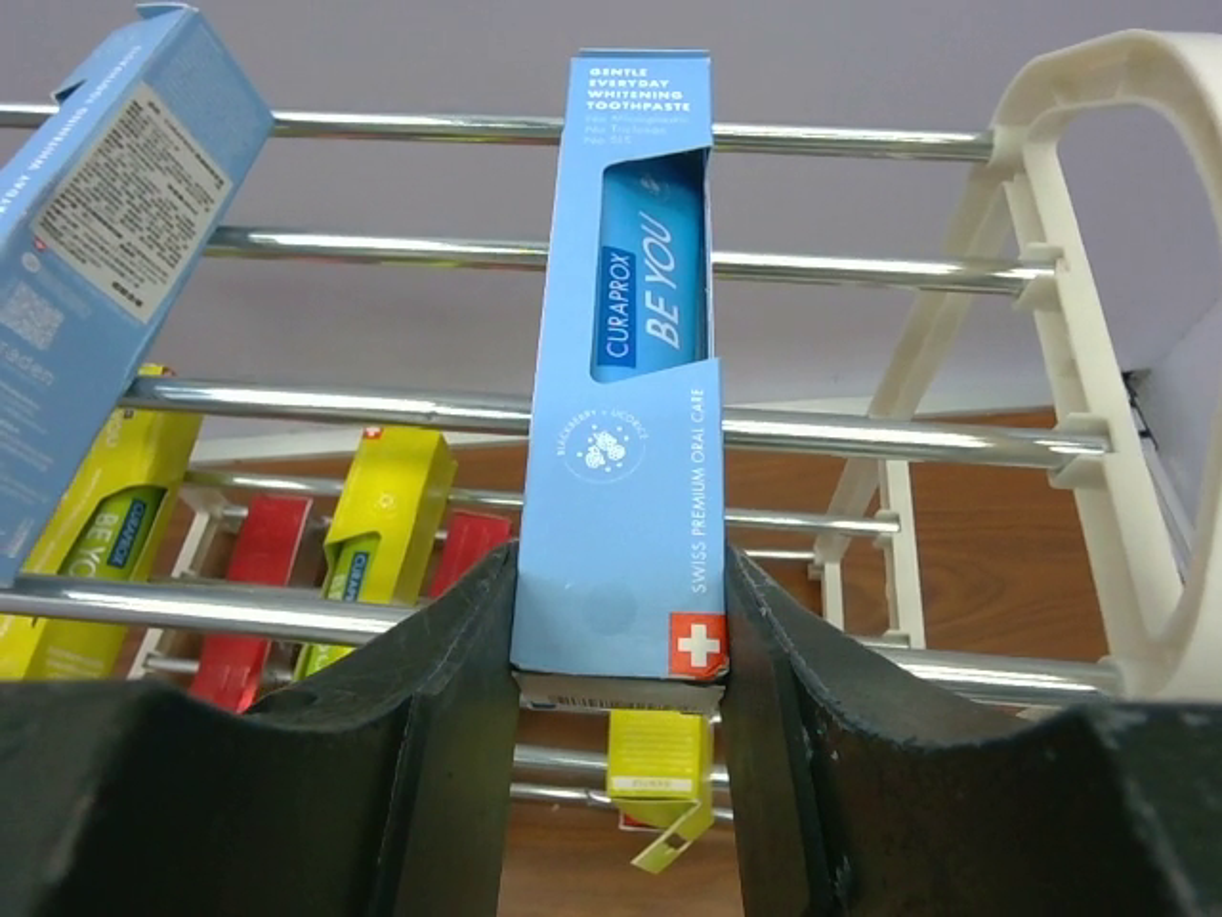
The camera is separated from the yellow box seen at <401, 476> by 32 centimeters.
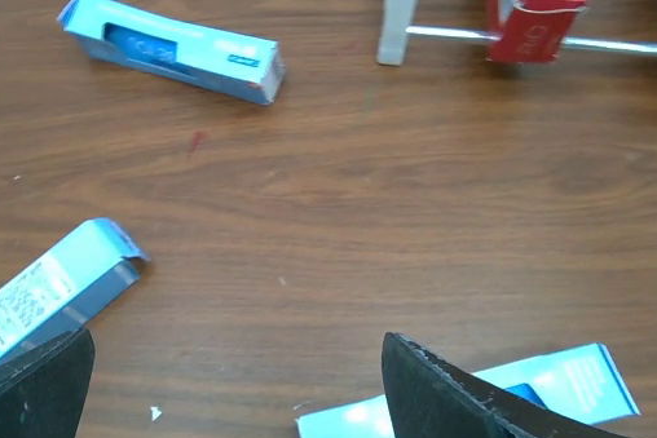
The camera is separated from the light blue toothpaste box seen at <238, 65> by 34 centimeters.
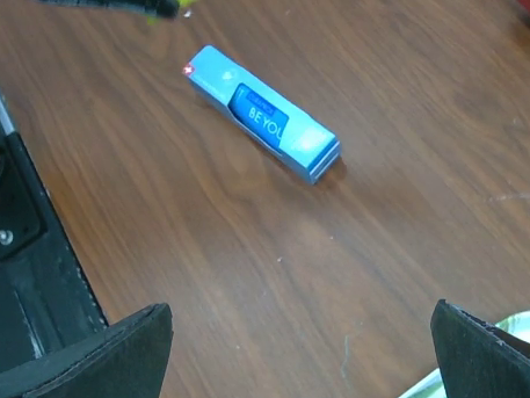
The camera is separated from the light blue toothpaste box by 39 centimeters.
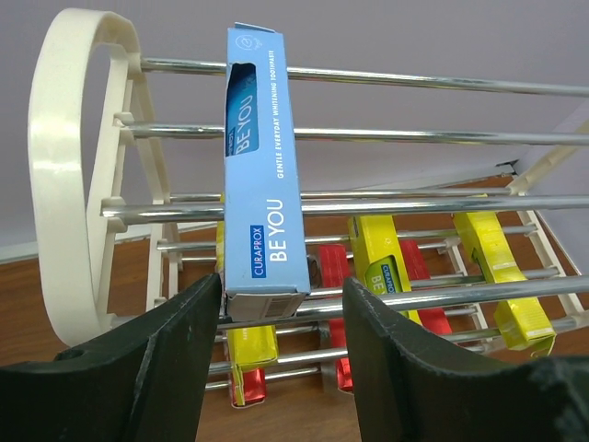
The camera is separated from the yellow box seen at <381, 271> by 34 centimeters.
